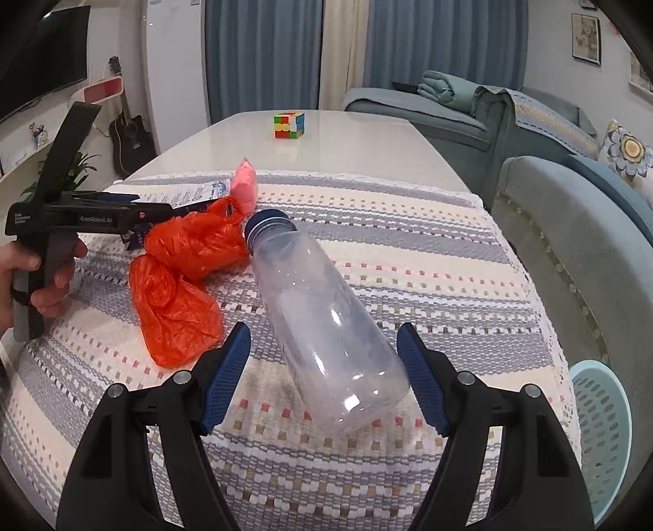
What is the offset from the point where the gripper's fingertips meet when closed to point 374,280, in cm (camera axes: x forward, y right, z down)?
(7.3, 3.8, -2.4)

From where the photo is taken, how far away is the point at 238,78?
160.5cm

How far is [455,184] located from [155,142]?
81.42 inches

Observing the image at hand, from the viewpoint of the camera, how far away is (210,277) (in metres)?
0.196

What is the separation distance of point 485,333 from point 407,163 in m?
0.361

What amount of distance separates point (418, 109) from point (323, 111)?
43.4cm

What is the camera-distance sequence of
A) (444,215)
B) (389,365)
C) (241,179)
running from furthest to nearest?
(444,215)
(241,179)
(389,365)

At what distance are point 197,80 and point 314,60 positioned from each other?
36.33 inches

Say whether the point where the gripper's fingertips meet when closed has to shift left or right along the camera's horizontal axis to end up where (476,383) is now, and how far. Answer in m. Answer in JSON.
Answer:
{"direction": "right", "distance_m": 0.050}

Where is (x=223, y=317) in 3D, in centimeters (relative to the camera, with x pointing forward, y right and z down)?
(16.9, -7.5, 3.8)

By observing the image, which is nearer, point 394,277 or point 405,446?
point 405,446

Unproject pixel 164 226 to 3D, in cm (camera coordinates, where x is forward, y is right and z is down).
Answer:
(16.6, -12.7, -3.0)

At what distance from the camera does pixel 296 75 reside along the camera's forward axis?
160.7 centimetres

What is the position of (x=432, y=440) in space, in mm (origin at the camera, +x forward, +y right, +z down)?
(109, 61, 101)

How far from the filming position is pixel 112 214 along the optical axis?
0.138 metres

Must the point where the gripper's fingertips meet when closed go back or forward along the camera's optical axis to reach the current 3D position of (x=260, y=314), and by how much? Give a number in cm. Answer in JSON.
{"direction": "forward", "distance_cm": 4.4}

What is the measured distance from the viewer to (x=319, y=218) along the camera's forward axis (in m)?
0.270

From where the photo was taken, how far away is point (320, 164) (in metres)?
0.392

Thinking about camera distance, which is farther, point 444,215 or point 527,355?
point 444,215

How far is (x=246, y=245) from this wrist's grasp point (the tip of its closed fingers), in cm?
9.0

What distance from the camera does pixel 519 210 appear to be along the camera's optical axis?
755 millimetres

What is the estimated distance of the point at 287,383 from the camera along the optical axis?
0.137 metres

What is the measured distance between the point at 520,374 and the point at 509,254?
15.6cm

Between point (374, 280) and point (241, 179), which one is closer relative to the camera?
point (374, 280)

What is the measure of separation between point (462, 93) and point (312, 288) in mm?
1438

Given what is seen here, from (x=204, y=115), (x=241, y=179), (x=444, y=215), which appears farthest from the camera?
(x=204, y=115)

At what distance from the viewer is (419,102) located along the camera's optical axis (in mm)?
1055
